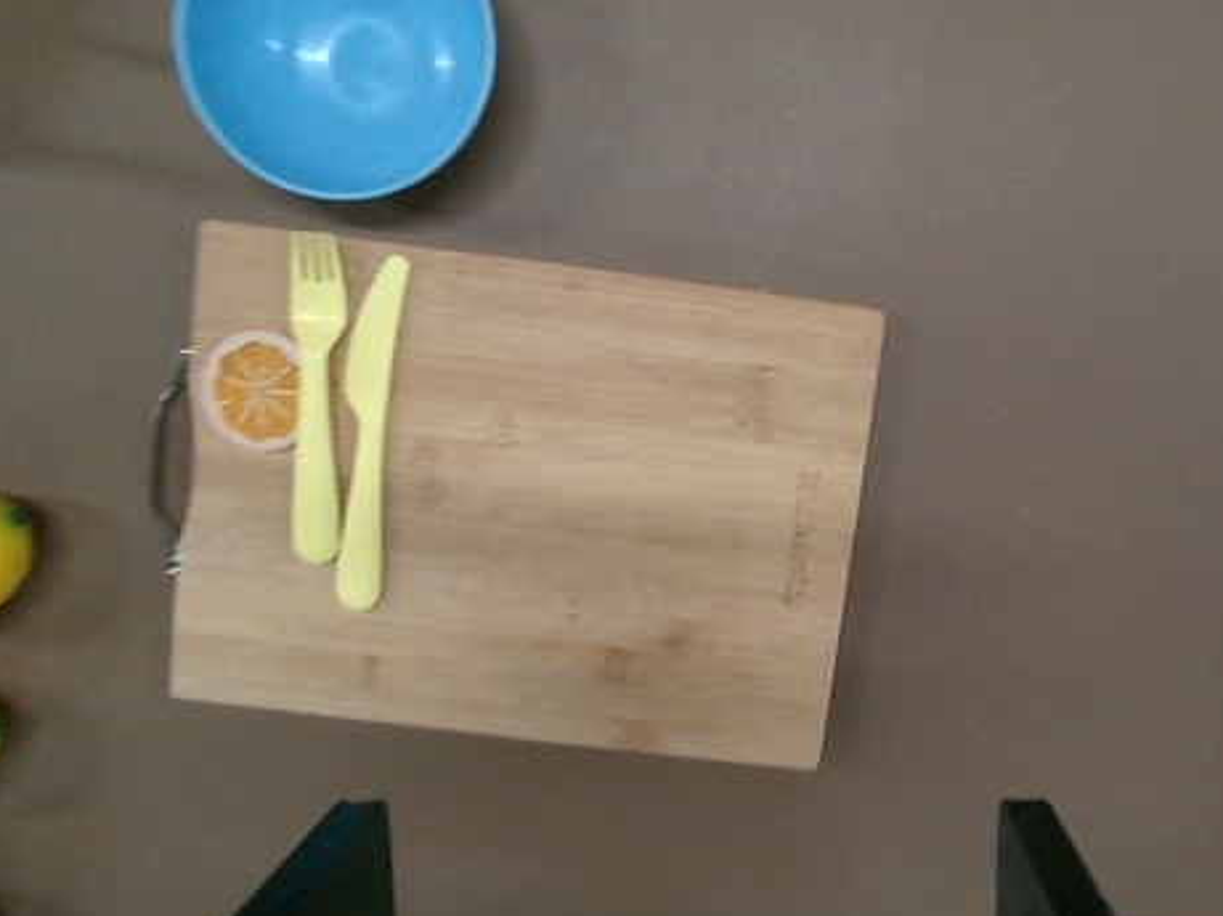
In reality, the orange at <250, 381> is 4.6 centimetres wide.
